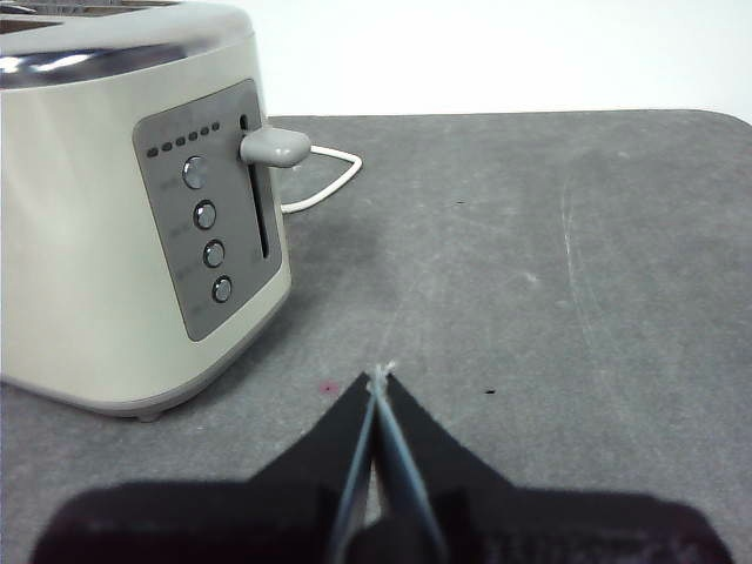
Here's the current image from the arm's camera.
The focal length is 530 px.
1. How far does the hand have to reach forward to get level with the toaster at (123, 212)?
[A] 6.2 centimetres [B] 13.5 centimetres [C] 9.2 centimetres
C
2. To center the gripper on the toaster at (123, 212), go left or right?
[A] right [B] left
B
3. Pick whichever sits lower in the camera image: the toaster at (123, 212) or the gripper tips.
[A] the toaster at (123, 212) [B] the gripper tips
B
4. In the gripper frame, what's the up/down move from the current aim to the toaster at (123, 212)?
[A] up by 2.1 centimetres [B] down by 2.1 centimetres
A
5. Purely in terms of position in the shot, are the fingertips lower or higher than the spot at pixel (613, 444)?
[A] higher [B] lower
A
